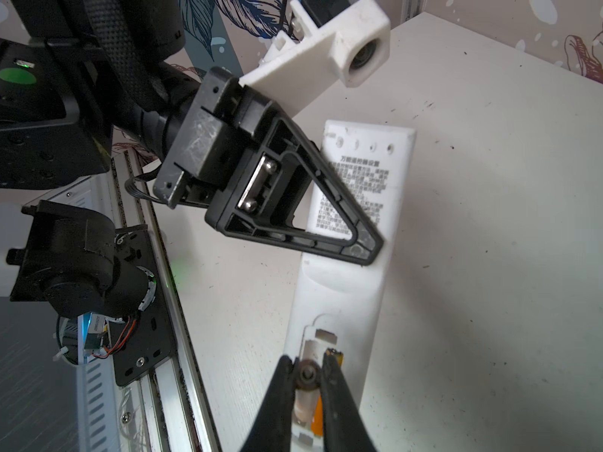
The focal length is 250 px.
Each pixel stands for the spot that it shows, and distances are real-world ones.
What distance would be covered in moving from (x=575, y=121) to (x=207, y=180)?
524 millimetres

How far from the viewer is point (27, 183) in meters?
0.163

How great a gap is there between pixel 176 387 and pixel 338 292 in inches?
10.43

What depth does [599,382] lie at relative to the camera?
0.225 meters

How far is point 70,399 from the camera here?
0.306m

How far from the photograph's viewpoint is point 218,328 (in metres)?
0.317

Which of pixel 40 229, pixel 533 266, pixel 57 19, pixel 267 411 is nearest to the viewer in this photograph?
pixel 267 411

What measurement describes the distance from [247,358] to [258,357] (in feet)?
0.044

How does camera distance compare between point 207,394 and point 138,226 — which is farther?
point 138,226

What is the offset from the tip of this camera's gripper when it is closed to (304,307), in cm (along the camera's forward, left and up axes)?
(4.6, 0.0, 0.7)

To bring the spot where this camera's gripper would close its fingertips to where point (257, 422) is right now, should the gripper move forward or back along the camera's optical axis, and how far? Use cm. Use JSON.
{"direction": "back", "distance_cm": 3.1}

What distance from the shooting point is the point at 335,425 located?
6.3 cm

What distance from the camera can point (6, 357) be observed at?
1.140ft

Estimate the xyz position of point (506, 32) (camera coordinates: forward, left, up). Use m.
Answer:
(0.491, -0.411, 0.363)

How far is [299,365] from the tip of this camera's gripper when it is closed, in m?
0.004

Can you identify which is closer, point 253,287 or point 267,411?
point 267,411

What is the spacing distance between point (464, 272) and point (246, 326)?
10.46 inches

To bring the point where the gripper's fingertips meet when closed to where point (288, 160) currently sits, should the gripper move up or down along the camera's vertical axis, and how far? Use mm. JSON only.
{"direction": "up", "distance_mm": 80}

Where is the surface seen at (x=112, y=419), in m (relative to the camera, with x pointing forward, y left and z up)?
(0.287, 0.208, -0.200)

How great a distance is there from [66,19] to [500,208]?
0.423m

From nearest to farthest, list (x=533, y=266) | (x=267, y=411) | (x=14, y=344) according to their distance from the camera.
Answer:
(x=267, y=411)
(x=533, y=266)
(x=14, y=344)

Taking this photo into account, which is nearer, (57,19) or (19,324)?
(57,19)

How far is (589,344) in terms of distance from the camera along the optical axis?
240mm

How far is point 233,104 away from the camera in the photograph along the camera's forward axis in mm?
119

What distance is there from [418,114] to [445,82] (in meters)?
0.092

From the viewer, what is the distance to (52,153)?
0.151m

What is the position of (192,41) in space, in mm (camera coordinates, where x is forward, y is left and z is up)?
(462, 198, 313)
